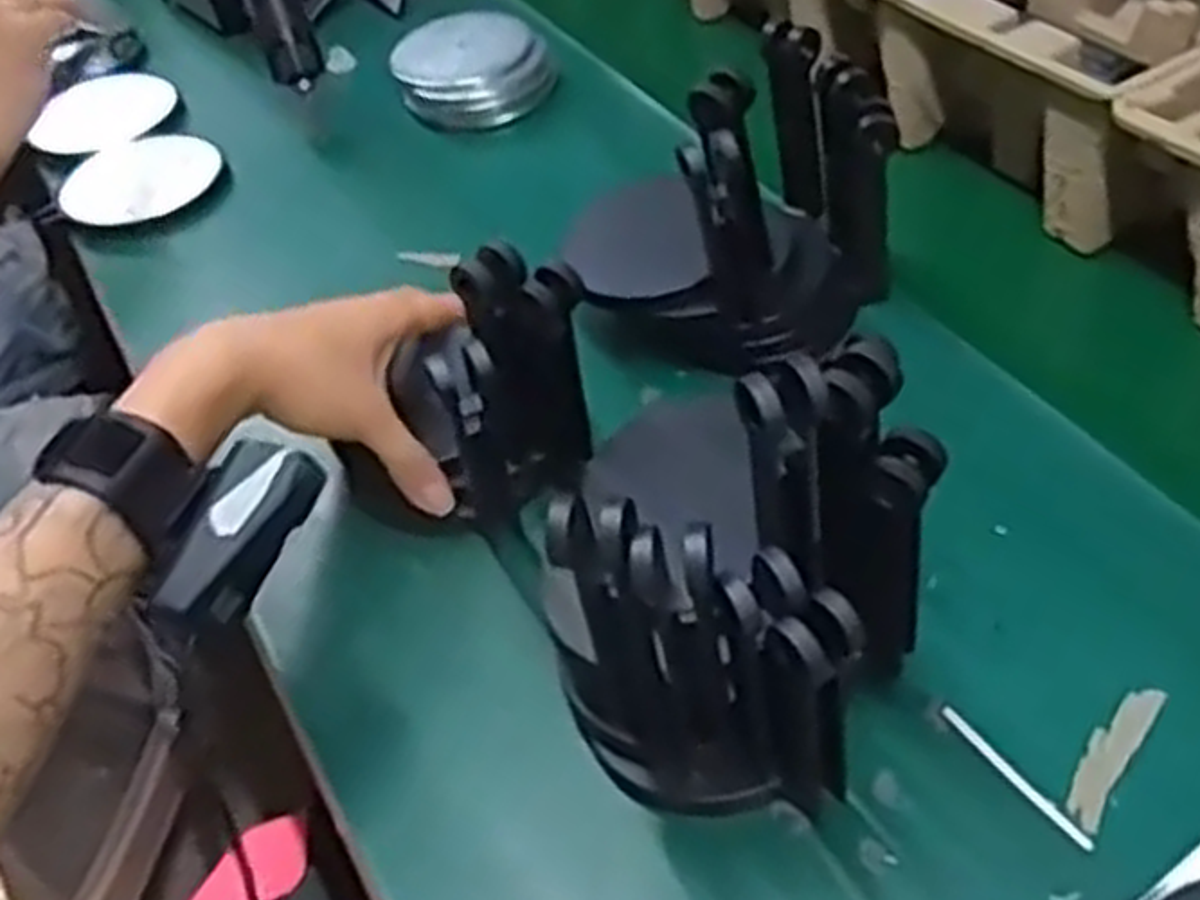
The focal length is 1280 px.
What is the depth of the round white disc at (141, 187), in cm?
81.5
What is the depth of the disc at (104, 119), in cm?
88.3
